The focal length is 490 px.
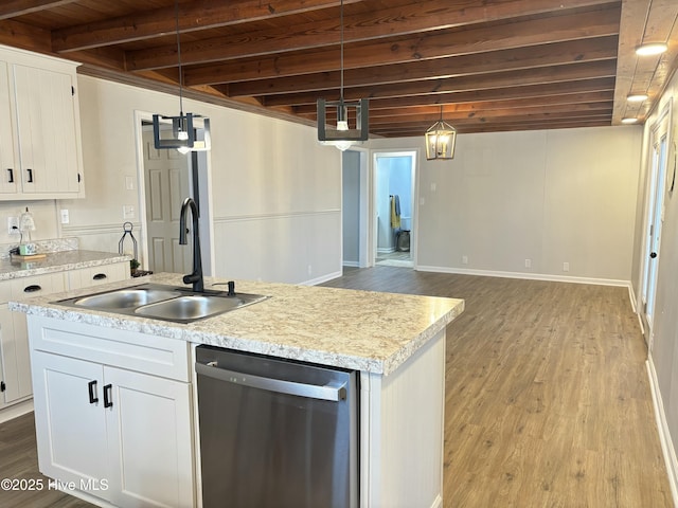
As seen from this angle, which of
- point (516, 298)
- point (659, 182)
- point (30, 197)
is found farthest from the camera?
point (516, 298)

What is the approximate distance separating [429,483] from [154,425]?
1130 millimetres

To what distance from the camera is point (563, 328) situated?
501 centimetres

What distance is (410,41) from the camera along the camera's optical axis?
3.66 metres

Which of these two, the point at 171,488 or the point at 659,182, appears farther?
the point at 659,182

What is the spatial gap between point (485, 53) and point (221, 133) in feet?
9.28

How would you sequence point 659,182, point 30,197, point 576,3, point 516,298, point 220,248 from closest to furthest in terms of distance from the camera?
point 576,3 < point 30,197 < point 659,182 < point 220,248 < point 516,298

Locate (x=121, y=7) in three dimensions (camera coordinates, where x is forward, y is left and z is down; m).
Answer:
(3.08, 1.36, -1.54)

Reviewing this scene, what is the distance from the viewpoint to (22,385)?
3.04 m

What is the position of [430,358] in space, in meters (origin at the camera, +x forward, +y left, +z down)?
(1.92, -0.36, 0.41)

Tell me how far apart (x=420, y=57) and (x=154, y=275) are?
2.42 m

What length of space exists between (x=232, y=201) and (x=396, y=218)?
19.4ft

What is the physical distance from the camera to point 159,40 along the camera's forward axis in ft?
12.2

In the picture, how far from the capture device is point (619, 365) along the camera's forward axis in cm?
394

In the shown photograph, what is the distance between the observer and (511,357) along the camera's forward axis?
13.6ft

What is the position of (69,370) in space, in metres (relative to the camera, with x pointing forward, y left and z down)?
(2.11, 1.15, 0.50)

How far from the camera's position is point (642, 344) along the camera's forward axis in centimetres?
446

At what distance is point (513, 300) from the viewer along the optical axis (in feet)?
20.6

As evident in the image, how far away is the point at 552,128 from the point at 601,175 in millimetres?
975

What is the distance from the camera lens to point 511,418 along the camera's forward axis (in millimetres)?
3057

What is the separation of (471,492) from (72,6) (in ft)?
11.7

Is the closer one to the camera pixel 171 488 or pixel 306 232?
pixel 171 488
